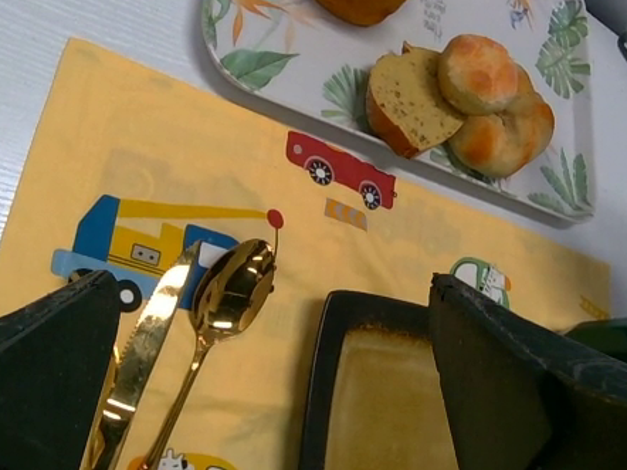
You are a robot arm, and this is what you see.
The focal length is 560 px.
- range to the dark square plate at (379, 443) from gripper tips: 27.1 cm.
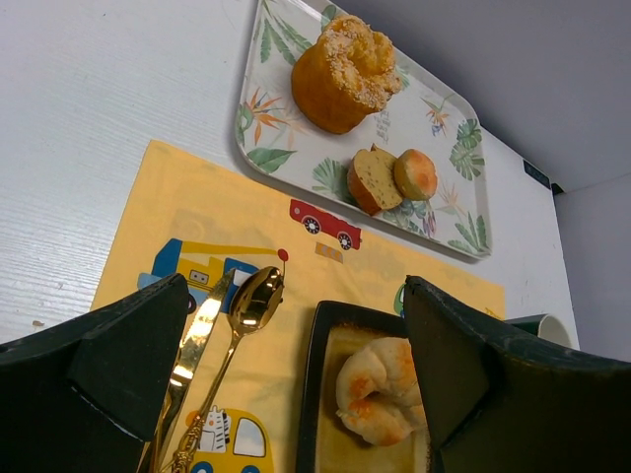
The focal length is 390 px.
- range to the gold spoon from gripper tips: 20.0 cm.
